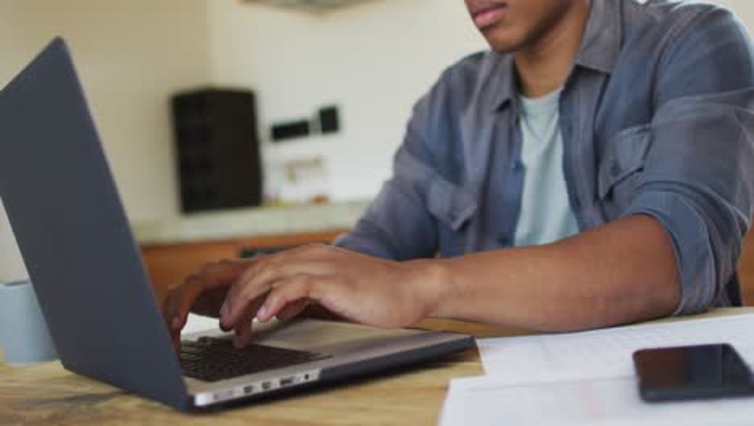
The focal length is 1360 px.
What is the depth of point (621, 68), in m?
1.580
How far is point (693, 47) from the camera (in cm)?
149.1
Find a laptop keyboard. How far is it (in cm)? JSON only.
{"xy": [236, 359], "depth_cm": 112.2}
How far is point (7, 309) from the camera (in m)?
1.330
